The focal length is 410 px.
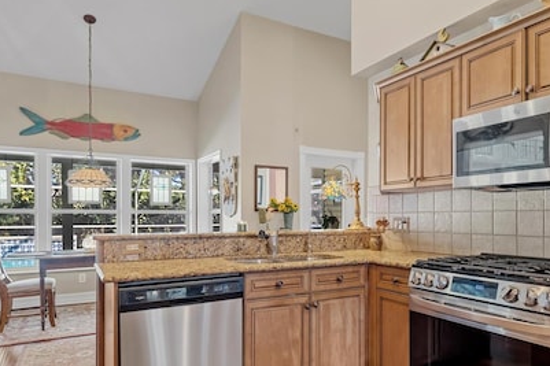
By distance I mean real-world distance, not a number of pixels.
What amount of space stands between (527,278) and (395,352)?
106 centimetres

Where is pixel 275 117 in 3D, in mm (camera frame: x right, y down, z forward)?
(11, -843, 5483)

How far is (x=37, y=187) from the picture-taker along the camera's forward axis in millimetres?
5924

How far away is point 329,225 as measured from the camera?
5.29 m

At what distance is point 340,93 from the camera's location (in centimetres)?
603

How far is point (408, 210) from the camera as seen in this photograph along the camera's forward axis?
3287 millimetres

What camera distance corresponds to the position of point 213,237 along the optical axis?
2.86m

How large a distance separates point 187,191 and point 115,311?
16.3ft

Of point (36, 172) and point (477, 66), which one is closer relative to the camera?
point (477, 66)

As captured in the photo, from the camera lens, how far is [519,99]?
2.20 metres

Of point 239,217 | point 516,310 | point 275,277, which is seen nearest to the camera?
point 516,310

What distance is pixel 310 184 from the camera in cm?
582

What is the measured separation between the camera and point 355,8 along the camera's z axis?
3.77 metres

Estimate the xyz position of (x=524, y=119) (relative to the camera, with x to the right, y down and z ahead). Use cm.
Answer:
(128, -32, 209)

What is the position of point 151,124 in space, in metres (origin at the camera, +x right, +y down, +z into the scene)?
(-1.90, -0.89, 6.58)

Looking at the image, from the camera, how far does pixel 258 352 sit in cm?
232

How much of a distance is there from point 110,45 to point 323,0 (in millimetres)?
2792

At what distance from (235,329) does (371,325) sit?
97cm

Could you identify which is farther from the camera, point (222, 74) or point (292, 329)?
point (222, 74)

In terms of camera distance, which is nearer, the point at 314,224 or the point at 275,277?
the point at 275,277

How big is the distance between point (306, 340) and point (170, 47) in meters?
4.60

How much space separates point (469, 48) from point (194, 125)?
5.03 m

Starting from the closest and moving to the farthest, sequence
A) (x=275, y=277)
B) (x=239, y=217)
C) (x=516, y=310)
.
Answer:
(x=516, y=310)
(x=275, y=277)
(x=239, y=217)
